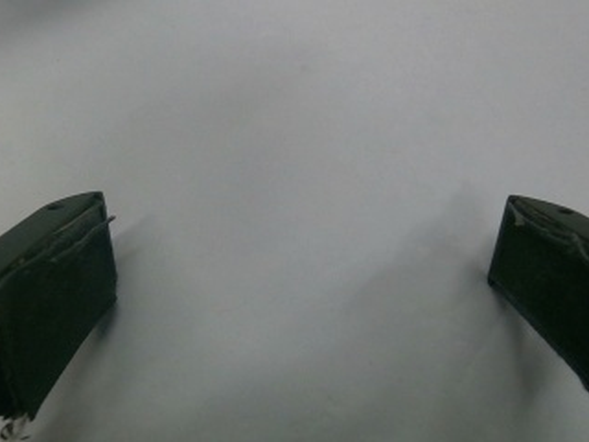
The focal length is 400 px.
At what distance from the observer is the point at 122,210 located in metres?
0.10

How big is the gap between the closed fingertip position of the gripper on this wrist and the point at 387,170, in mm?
26

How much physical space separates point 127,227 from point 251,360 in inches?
1.78

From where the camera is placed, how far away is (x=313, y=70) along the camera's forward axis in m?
0.12

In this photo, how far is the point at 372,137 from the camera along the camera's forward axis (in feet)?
0.38

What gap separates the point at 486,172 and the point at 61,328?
110 millimetres

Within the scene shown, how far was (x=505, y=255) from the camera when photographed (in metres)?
0.09

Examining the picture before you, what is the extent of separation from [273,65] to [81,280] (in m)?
0.09

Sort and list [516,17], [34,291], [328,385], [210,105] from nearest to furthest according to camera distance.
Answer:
[34,291] → [328,385] → [210,105] → [516,17]

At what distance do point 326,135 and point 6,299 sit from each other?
0.284 ft

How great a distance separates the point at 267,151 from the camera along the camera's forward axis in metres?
0.11

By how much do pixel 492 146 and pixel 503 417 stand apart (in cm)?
7.2

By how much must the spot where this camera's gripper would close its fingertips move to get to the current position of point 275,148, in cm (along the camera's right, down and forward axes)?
(-1.0, -2.2, 0.0)

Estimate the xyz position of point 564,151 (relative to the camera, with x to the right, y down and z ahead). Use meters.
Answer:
(0.078, -0.020, 0.119)

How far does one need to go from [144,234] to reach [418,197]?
7.3cm

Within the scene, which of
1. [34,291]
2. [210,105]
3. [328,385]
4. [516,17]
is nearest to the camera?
[34,291]

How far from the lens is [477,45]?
13.4 centimetres

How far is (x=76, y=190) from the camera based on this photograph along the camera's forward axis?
102 millimetres

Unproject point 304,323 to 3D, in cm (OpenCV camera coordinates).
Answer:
(0.2, 2.4, 9.4)

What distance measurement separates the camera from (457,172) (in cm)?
11.4

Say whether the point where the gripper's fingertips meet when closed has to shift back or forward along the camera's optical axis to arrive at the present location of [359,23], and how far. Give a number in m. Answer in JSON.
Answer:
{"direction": "forward", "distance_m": 0.022}

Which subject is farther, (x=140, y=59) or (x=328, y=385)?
(x=140, y=59)

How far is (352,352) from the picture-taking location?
0.302ft

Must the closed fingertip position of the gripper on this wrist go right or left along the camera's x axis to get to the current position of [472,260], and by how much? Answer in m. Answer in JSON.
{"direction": "right", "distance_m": 0.040}

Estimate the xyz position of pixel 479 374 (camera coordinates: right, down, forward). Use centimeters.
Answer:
(4.2, 3.5, 9.2)

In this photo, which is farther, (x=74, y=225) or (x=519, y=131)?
(x=519, y=131)

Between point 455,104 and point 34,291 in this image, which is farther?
point 455,104
